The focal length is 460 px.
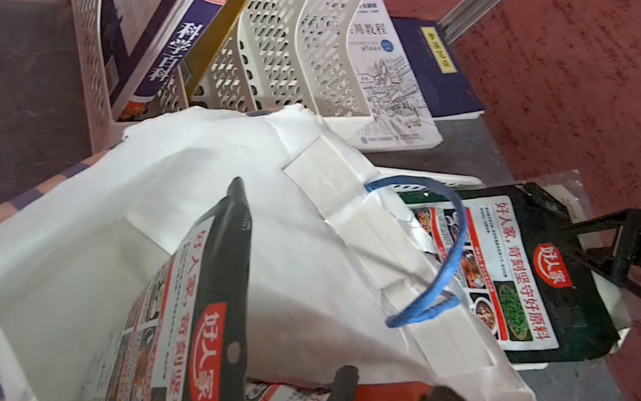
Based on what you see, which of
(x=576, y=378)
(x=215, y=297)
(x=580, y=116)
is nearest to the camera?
(x=215, y=297)

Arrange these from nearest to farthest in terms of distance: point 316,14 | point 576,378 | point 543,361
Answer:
1. point 543,361
2. point 316,14
3. point 576,378

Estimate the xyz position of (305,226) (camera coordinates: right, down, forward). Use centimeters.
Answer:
(-1.3, 1.5, 31.2)

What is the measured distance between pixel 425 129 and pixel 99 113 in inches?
19.31

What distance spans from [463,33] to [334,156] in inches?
30.21

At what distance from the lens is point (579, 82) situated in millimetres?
829

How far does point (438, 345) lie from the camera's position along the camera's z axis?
0.30m

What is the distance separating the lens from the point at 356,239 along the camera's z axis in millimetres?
301

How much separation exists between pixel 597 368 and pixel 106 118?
2.400 feet

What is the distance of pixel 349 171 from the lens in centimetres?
28.4

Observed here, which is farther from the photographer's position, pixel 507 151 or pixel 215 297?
pixel 507 151

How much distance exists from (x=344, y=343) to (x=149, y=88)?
271 mm

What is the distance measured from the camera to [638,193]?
31.50 inches

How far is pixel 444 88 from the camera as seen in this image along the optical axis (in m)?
0.82

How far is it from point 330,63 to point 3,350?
0.55 meters

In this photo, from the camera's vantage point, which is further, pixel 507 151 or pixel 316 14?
pixel 507 151

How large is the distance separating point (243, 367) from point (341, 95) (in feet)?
1.52

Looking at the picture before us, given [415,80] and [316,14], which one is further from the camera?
[415,80]

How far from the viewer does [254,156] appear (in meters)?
0.28

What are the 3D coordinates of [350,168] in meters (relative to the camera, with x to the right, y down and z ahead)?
(0.015, -0.018, 0.283)

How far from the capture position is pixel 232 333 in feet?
0.72

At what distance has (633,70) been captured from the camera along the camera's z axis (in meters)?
0.78

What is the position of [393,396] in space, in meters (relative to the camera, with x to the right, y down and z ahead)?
(0.039, 0.110, 0.315)
